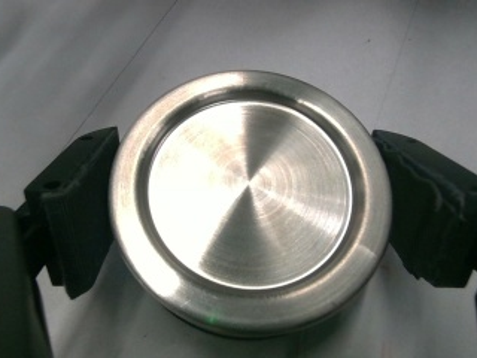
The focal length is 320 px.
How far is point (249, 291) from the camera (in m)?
0.07
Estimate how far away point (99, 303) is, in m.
0.09
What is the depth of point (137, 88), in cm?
11.8
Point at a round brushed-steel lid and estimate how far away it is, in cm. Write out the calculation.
Position in the image: (251, 194)
Opposite edges: (111, 204), (389, 204)
Apparent size = 389 − 111 = 278 px
Physical size ≈ 6.5 cm
Distance = focal length × physical size ÷ apparent size = 320 × 6.5 ÷ 278 = 7.5 cm
